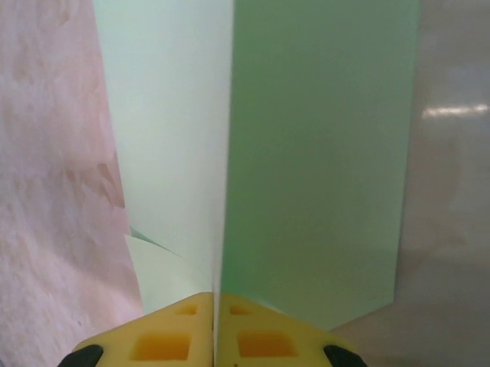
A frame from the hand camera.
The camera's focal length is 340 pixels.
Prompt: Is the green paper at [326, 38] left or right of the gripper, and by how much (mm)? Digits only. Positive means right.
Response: 23

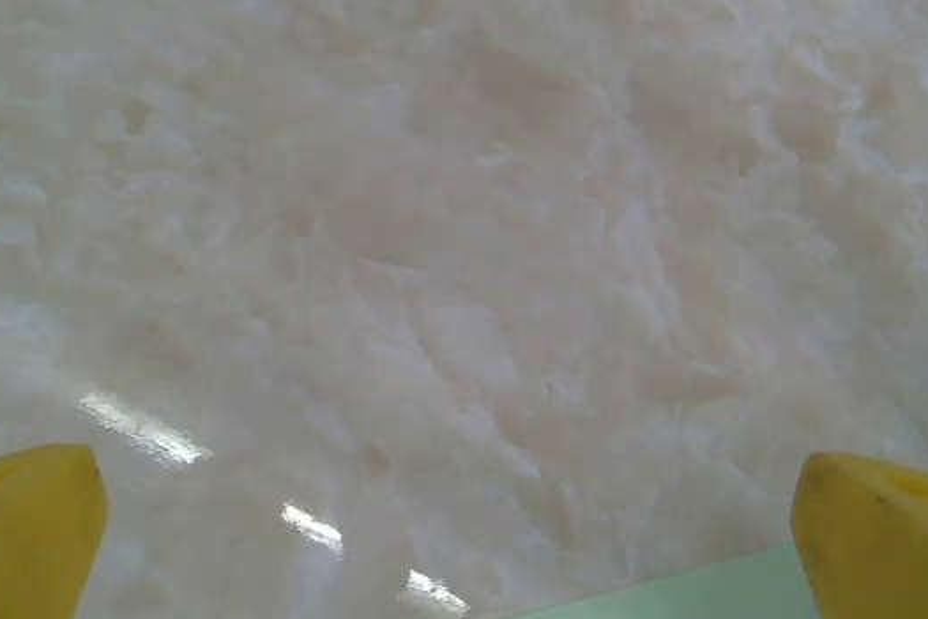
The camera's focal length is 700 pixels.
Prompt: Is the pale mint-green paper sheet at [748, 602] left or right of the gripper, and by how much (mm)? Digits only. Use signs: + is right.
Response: 109

